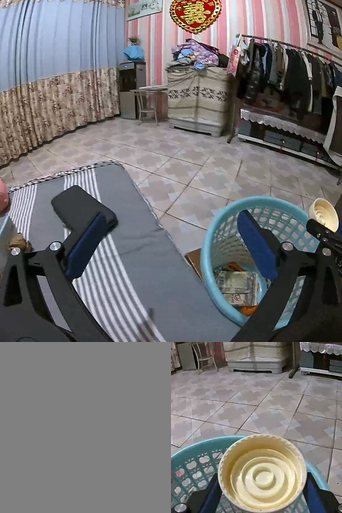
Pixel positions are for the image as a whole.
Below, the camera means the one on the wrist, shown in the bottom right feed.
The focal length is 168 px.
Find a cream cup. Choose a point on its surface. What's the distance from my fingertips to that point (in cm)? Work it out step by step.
Where the fingertips would meet: at (263, 477), depth ≈ 12.9 cm
Cream cup: at (262, 472), depth ≈ 11.9 cm
Forward = object depth − fingertip depth = 11.9 − 12.9 = -1.0 cm
Right of the fingertips ≈ 0.0 cm
Down from the fingertips ≈ -0.7 cm
Distance = √(forward² + right² + down²) = √((-1.0)² + 0.0² + (-0.7)²) = 1.2 cm
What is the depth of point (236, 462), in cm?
12.3
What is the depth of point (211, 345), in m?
2.290
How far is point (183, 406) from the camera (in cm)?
148.8
